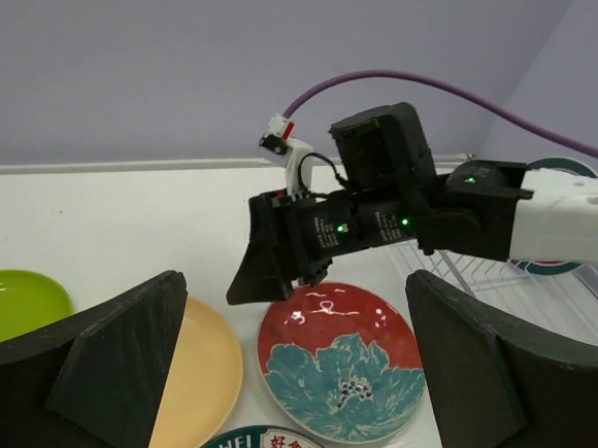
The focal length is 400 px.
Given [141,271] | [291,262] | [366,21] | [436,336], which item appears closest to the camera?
[436,336]

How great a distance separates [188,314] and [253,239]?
0.173m

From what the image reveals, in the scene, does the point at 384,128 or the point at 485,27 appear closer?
the point at 384,128

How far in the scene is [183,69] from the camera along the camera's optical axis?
2.069ft

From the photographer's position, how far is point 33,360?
0.073 m

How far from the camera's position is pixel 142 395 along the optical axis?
0.373 ft

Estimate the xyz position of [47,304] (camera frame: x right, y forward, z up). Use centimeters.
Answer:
(-28.6, 46.3, -9.2)

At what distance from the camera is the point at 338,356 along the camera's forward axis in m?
0.493

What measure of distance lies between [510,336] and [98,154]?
72.6 centimetres

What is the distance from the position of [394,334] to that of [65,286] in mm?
416

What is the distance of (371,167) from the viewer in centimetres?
32.3

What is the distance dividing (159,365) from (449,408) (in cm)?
8.7

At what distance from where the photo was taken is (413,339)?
0.517m

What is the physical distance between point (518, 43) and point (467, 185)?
0.680 metres

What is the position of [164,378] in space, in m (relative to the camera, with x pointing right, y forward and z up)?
(-0.044, 0.131, -0.050)

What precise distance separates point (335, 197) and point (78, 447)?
308 mm

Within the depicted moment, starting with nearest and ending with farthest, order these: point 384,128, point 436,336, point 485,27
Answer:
point 436,336 → point 384,128 → point 485,27

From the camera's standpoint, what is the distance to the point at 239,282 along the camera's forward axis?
0.400 m

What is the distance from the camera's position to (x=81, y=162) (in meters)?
0.684

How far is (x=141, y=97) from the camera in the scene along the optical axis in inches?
25.21

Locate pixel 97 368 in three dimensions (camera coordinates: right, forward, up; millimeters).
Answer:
(-46, 91, -33)

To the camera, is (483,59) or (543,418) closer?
(543,418)

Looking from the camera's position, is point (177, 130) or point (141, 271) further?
point (177, 130)
